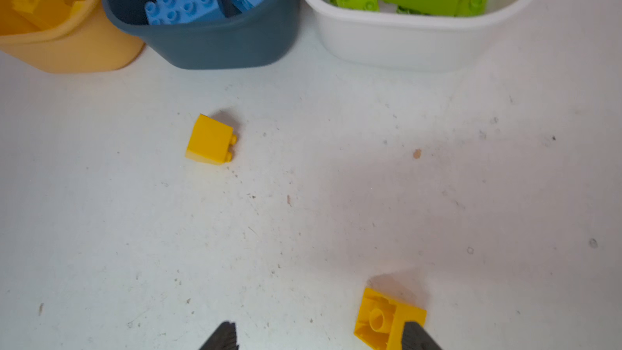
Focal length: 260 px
Locate the teal container seen at (248, 39) first; is the yellow-orange plastic tub seen at (83, 46) on its left or right side in the image?
Left.
To get to the teal container seen at (248, 39), must the white tub seen at (383, 39) move right or left in the picture?
Left.
Give the sideways direction in the photo in which the yellow lego seen at (383, 317) must be moved to align with the gripper.
Left.
